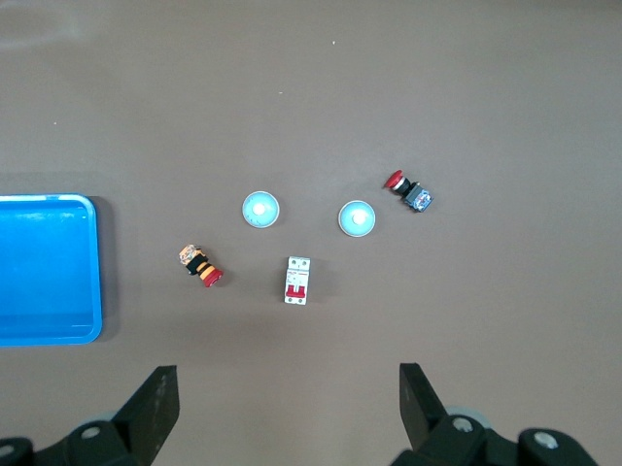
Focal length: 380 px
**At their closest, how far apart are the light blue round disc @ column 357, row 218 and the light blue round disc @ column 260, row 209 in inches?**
4.1

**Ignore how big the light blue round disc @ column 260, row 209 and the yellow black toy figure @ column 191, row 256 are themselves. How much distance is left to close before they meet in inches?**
3.6

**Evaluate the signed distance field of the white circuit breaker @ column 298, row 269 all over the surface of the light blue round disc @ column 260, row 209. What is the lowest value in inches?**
2.6

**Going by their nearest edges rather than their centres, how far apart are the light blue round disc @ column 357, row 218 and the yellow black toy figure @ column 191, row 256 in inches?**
8.5

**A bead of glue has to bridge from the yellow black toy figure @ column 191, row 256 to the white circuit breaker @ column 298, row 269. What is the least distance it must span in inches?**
4.5

